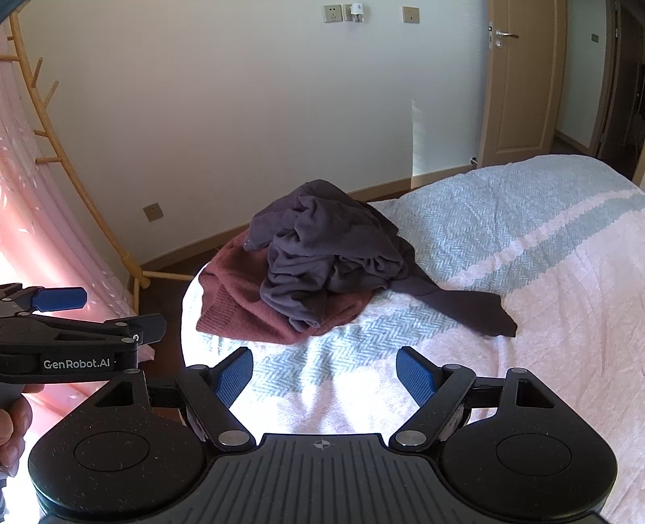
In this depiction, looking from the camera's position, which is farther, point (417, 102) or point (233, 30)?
point (417, 102)

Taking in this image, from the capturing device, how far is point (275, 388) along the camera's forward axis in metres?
0.381

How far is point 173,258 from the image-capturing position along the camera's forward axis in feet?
4.796

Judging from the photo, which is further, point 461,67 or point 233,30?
point 461,67

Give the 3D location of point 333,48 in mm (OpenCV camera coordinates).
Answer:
(36, -1003, 1018)

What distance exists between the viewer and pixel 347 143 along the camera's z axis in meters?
1.375

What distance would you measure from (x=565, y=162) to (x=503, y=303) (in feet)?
2.170

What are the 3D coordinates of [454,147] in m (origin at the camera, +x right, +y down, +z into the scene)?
(0.779, -0.806, 1.569)

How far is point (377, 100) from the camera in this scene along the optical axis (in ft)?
4.107

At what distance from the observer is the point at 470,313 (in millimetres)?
449

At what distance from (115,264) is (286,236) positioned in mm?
1103

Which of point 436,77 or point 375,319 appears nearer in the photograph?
point 375,319

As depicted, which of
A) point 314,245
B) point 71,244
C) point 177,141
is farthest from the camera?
point 177,141

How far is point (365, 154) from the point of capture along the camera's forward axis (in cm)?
144.8

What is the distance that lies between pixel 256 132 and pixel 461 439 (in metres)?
1.381

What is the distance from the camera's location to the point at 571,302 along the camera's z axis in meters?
0.439

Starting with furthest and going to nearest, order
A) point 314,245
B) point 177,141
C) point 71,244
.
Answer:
1. point 177,141
2. point 71,244
3. point 314,245

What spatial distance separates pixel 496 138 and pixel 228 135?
4.977ft

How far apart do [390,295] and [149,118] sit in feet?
3.927

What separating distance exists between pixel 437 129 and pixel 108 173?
170.4cm

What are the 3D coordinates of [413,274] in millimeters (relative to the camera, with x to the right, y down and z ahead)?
(154, -12, 515)

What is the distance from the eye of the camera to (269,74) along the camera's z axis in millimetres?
1030

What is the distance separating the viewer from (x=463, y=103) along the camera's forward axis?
136.5 centimetres
